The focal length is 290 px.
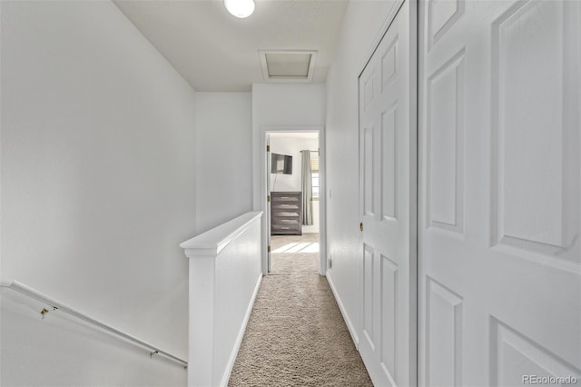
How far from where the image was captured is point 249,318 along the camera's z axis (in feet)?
8.14

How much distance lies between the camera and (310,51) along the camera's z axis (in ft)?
9.80

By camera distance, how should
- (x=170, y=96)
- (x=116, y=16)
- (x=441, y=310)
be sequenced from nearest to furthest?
(x=441, y=310)
(x=116, y=16)
(x=170, y=96)

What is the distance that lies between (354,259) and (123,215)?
194 centimetres

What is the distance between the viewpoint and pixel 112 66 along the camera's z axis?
7.41ft

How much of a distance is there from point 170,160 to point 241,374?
8.29 feet

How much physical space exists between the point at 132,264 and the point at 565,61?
2.91 meters

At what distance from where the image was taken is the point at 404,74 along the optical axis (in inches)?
46.3

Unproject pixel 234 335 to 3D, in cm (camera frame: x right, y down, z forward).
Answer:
(-37, 95, 191)

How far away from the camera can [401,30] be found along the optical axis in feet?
3.92

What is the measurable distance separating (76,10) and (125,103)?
73 cm

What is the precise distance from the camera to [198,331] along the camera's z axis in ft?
4.43

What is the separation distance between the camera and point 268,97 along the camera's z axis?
3842mm

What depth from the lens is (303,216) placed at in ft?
24.3

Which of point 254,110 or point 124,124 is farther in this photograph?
point 254,110

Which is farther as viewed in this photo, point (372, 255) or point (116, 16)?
point (116, 16)

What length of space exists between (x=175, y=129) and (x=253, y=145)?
99 centimetres

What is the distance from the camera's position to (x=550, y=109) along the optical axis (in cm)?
55

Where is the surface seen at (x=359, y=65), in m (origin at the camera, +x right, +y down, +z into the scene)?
(0.46, -0.86, 1.93)

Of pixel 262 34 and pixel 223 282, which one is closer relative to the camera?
pixel 223 282

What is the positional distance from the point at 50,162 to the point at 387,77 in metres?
1.95

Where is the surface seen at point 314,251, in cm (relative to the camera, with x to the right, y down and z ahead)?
(44, 105, 522)

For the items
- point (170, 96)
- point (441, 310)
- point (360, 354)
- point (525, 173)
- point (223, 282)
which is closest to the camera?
point (525, 173)
